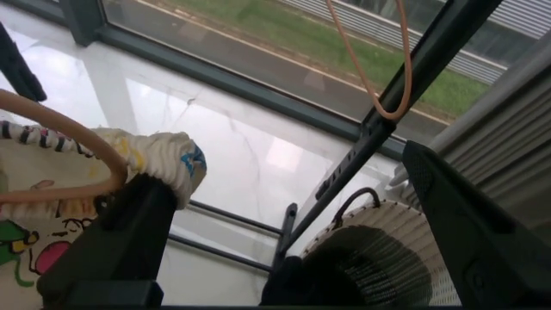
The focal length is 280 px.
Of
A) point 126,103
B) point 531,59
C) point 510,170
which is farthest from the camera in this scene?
point 126,103

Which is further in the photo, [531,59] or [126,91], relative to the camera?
[126,91]

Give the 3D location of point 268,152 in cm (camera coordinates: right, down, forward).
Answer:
(-2.0, -0.5, 130.6)

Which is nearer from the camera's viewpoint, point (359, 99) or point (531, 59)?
point (531, 59)

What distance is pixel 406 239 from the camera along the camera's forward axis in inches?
32.61

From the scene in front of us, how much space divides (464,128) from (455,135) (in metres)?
0.045

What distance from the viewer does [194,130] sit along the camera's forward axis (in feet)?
4.204

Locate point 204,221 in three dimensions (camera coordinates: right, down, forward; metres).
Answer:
(-0.262, 0.262, 1.072)

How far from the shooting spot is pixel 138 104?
130.2cm

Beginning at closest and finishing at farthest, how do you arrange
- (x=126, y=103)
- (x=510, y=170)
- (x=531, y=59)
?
1. (x=531, y=59)
2. (x=510, y=170)
3. (x=126, y=103)

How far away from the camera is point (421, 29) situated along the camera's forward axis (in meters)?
1.043

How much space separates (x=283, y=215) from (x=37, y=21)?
63.83 inches

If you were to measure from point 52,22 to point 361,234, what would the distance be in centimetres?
183.9

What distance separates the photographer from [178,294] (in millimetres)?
924

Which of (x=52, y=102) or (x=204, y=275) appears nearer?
(x=204, y=275)

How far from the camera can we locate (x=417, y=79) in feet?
1.318

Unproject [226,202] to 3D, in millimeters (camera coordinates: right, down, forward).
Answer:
(-185, 198, 1127)

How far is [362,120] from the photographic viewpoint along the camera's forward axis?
146.0 cm

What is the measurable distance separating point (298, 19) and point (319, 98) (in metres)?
0.416

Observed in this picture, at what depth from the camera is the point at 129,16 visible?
1.390 metres

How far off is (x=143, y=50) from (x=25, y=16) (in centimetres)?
65.6

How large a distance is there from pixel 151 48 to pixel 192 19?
1.015 ft

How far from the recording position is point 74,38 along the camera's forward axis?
4.563ft
